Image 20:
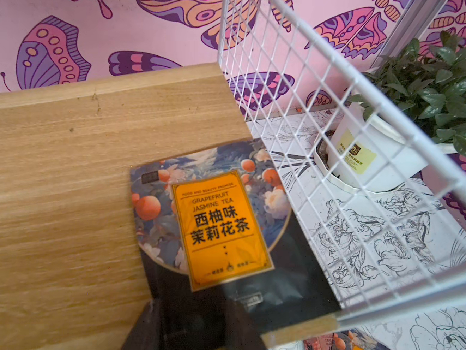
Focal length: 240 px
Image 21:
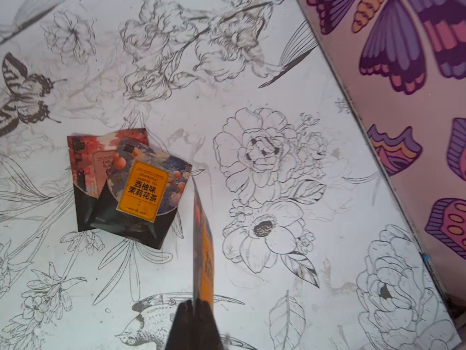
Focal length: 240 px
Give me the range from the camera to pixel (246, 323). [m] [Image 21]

about 0.241 m

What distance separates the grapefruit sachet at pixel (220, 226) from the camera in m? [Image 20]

about 0.111 m

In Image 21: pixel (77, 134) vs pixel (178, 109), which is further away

pixel (178, 109)

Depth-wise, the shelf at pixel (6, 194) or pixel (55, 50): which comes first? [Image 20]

the shelf at pixel (6, 194)

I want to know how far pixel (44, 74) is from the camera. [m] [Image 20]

about 0.353 m

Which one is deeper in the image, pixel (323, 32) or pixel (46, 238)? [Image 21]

pixel (323, 32)

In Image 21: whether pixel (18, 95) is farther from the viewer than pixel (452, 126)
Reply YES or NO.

NO

